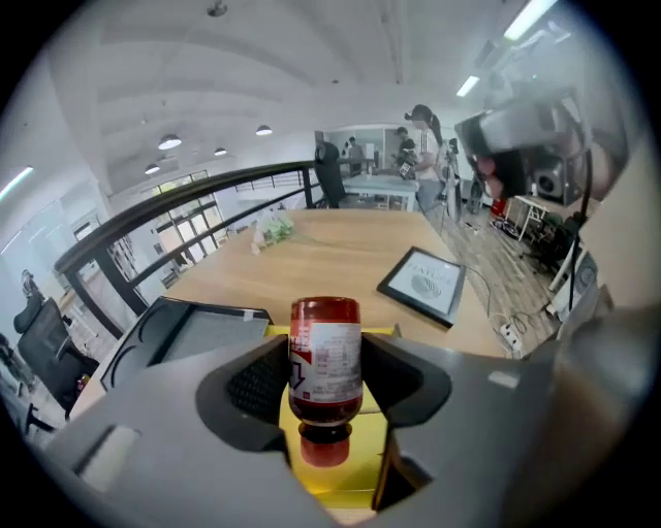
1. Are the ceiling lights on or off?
The ceiling lights are on.
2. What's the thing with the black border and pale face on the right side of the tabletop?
A framed sign or picture
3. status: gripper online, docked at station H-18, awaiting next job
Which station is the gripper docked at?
It's docked at station H-18.
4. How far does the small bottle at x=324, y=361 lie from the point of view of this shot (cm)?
7.6
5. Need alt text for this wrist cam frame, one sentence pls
A gripper holds a small red-capped bottle over a wooden table in a bright, open office.
